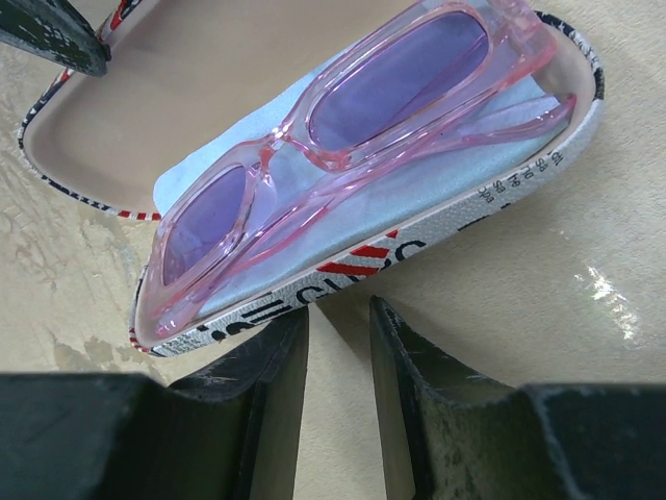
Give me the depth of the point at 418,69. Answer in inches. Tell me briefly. Seen from the camera, the point at 418,69 lies at a depth of 4.1 in.
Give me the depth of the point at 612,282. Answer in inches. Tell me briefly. Seen from the camera, the point at 612,282 lies at a depth of 4.9 in.
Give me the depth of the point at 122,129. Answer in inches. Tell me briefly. Seen from the camera, the point at 122,129 lies at a depth of 5.4 in.
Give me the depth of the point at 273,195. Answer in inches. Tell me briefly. Seen from the camera, the point at 273,195 lies at a depth of 4.5 in.
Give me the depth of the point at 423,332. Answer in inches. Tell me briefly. Seen from the camera, the point at 423,332 lies at a depth of 5.8 in.
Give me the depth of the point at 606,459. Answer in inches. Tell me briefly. Seen from the camera, the point at 606,459 lies at a depth of 1.2 in.
